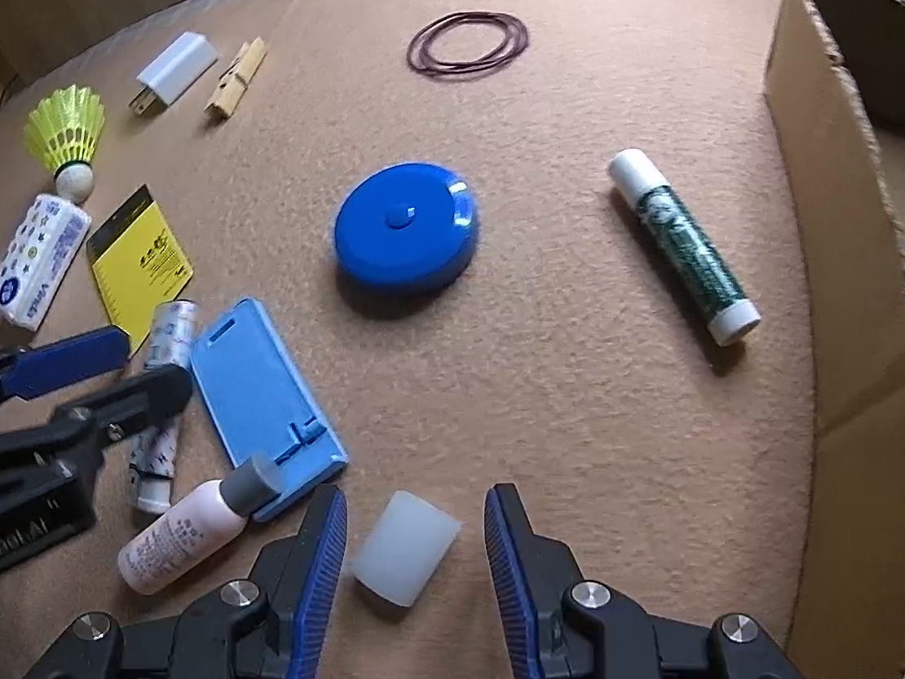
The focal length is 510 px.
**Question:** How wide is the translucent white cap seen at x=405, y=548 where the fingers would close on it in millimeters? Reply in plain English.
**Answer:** The breadth of the translucent white cap seen at x=405, y=548 is about 21 mm.

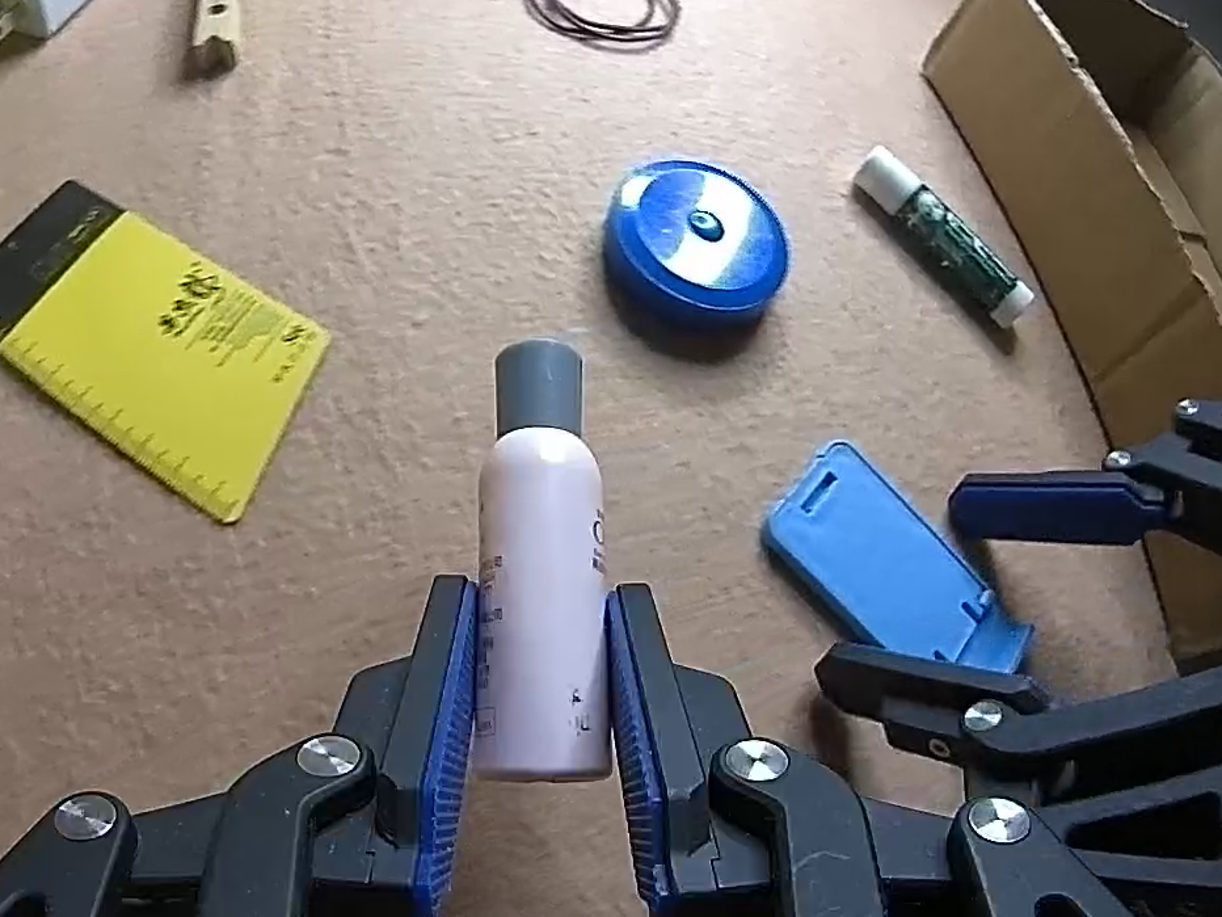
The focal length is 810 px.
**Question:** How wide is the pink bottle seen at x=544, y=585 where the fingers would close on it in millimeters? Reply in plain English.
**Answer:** The breadth of the pink bottle seen at x=544, y=585 is about 19 mm.

